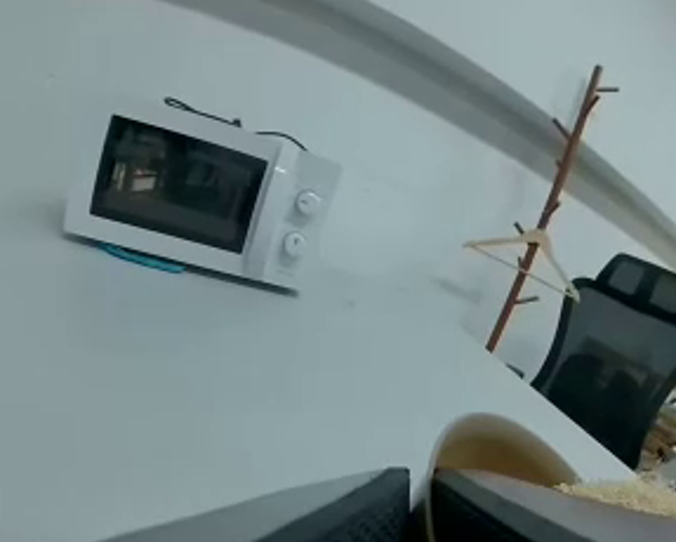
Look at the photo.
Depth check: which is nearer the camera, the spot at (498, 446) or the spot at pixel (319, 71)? spot at (498, 446)
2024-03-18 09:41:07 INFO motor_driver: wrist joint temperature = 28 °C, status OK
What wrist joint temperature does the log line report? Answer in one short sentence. The log reports a wrist joint temperature of 28 °C.
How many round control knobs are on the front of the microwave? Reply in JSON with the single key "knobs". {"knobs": 2}
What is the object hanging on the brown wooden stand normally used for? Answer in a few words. hanging up clothes
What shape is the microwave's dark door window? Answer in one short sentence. The dark door window is rectangular.
